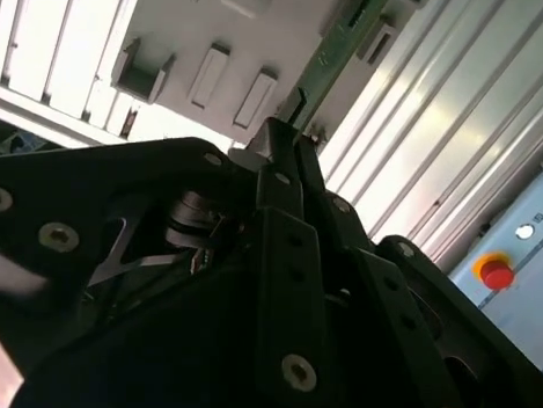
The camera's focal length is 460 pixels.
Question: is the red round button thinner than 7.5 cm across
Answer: Yep.

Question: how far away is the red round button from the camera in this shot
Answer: It's 44.3 cm away.

